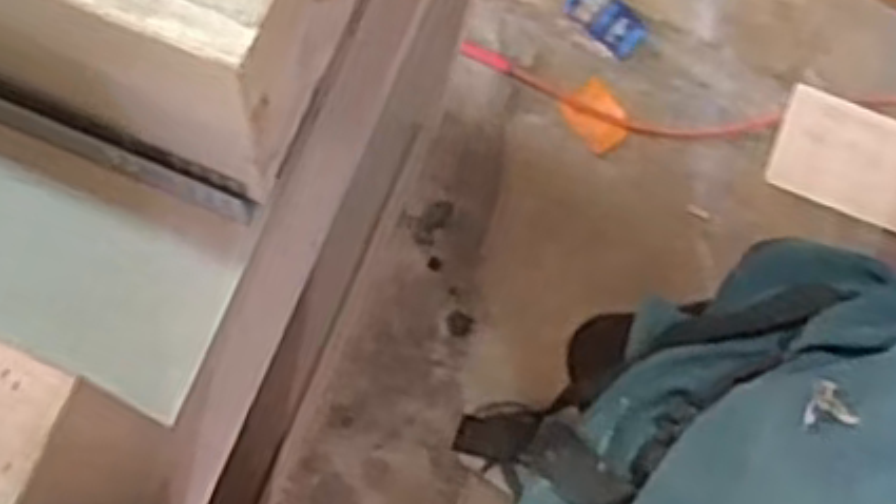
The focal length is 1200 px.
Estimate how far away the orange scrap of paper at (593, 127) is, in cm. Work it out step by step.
Edges: (568, 91), (612, 151)
Actual size ≈ 9.9 cm
Size in pixels = √((612 − 568)² + (151 − 91)²) = 74 px
Depth = focal length × actual size / size in pixels = 1200 × 9.9 / 74 = 160.5 cm
